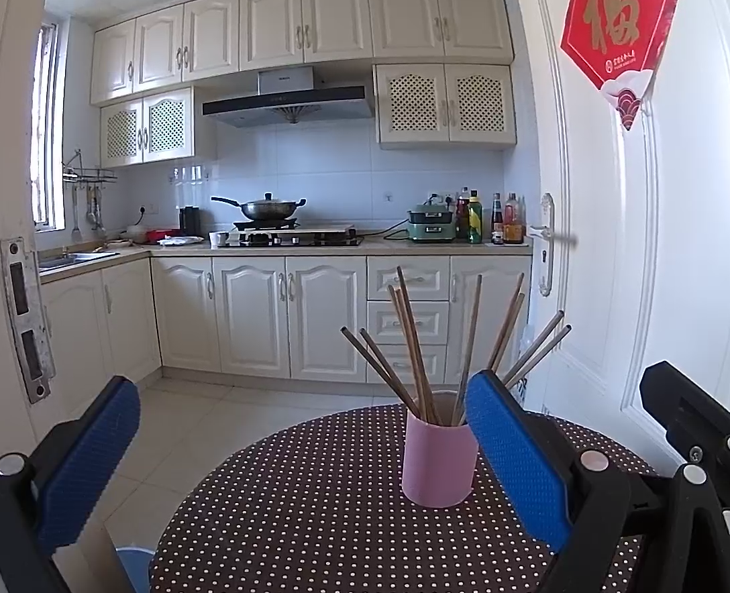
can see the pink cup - Yes
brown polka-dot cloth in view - Yes
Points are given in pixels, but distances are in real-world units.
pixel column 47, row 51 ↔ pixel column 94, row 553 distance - 267.8 centimetres
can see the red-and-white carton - No
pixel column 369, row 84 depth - 205.1 centimetres
